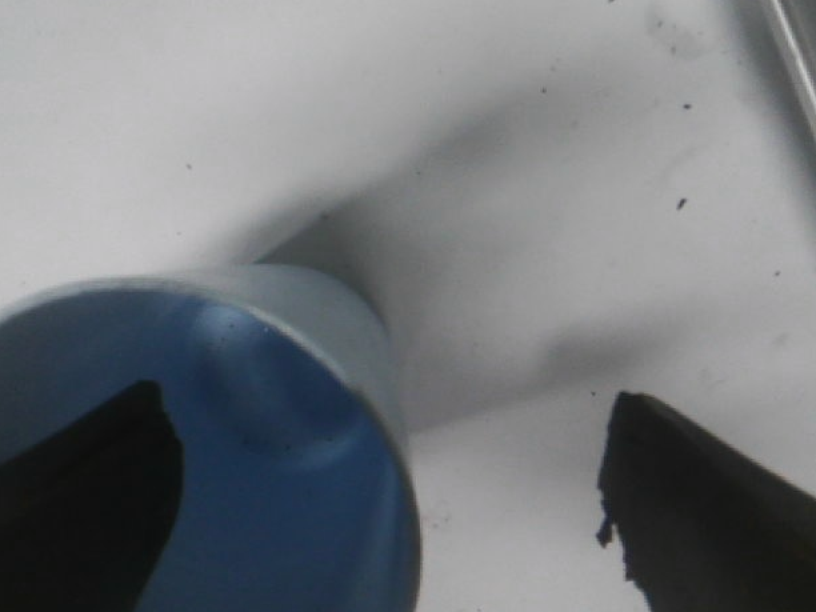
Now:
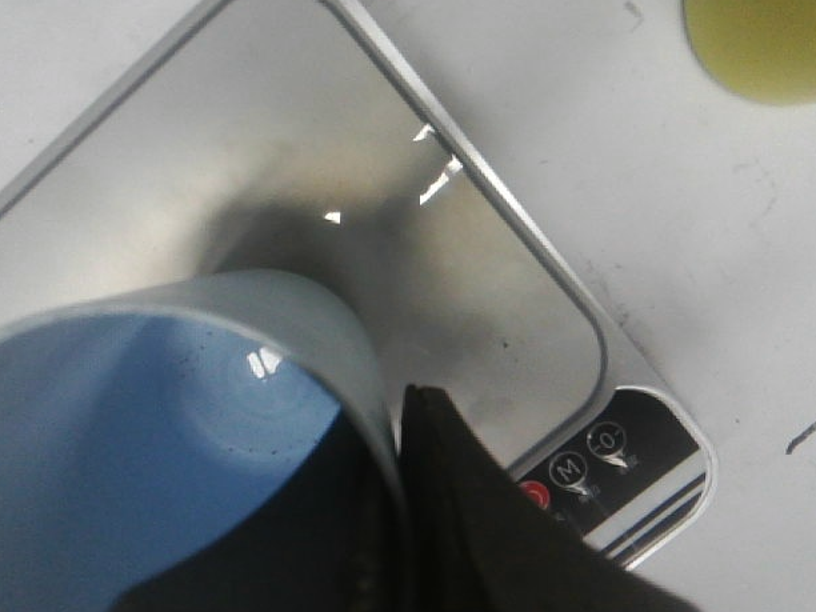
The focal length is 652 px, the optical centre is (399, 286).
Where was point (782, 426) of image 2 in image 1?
out of view
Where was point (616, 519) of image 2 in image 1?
out of view
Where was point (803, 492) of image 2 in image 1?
out of view
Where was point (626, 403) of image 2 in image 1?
out of view
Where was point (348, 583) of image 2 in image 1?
on the gripper
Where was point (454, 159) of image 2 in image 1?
out of view
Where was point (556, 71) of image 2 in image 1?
out of view
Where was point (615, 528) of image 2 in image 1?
out of view
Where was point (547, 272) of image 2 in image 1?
out of view
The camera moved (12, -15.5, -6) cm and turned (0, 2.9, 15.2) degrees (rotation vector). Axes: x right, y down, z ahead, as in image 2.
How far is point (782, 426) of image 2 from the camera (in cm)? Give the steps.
Match in image 1: out of view, so can't triangulate
Depth by eye ~ 21.0 cm
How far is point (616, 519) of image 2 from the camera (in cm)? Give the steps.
Match in image 1: out of view, so can't triangulate
Depth by eye ~ 19.6 cm
